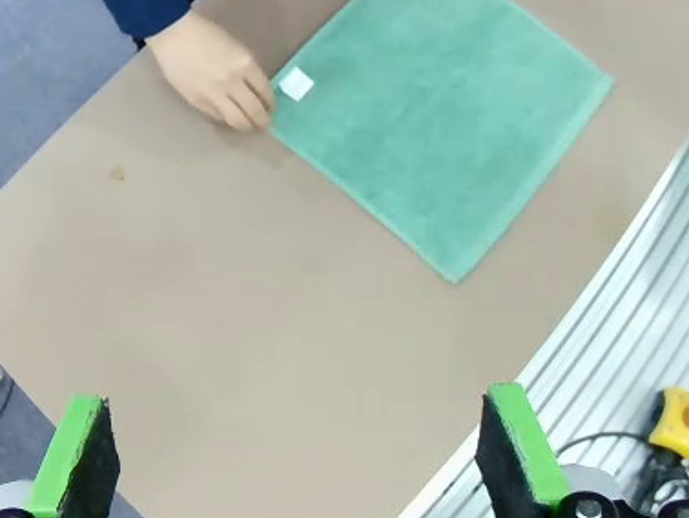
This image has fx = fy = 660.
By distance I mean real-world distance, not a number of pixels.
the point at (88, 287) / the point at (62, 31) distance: 136.2 centimetres
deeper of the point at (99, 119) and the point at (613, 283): the point at (613, 283)
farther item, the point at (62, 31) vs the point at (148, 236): the point at (62, 31)
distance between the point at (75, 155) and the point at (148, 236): 14.2 centimetres
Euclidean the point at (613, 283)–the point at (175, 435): 61.4 centimetres
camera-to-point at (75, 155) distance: 74.6 centimetres
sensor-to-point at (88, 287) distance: 71.4 centimetres
